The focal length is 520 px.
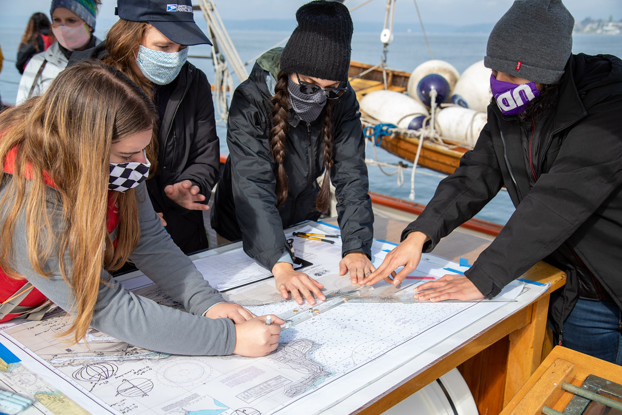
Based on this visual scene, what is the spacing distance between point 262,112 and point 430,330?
0.82 m

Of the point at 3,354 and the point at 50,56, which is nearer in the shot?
the point at 3,354

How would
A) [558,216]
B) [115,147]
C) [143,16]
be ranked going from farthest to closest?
[143,16] > [558,216] > [115,147]

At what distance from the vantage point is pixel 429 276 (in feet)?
5.02

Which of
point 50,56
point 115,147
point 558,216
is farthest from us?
point 50,56

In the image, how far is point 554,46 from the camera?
4.20ft

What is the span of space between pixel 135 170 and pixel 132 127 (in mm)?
96

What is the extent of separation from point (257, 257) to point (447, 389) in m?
0.65

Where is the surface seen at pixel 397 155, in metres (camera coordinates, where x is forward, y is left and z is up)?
(5.16, -0.86, 0.52)

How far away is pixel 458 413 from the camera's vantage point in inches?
54.6

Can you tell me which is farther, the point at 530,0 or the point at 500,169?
the point at 500,169

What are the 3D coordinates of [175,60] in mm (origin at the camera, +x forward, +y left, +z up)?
(1642, 427, 465)

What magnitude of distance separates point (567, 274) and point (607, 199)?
274 millimetres

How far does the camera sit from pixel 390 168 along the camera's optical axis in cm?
1399

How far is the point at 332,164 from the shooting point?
5.80 ft

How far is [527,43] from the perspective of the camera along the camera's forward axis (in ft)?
4.24

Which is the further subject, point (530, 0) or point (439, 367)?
point (530, 0)

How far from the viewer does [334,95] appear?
1.57 meters

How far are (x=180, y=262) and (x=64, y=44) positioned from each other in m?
1.39

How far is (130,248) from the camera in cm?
123

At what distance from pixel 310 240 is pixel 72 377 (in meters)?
0.99

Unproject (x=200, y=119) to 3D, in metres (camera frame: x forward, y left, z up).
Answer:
(1.86, 0.39, 0.32)

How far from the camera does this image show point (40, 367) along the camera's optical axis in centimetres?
100
